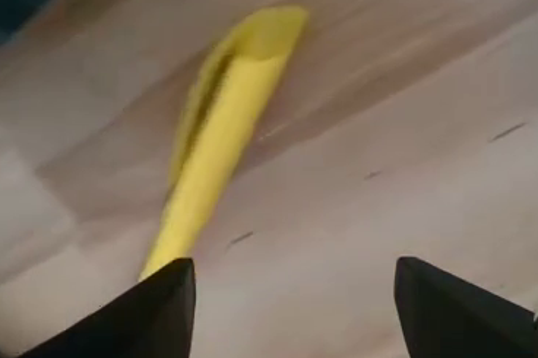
How far apart sideways are the gripper tips and the yellow marker @ (220, 119), and in what direction?
left 1.9 cm

Looking through the wrist camera, do I go up or down to face the yellow marker @ (220, 119) head-on?
up

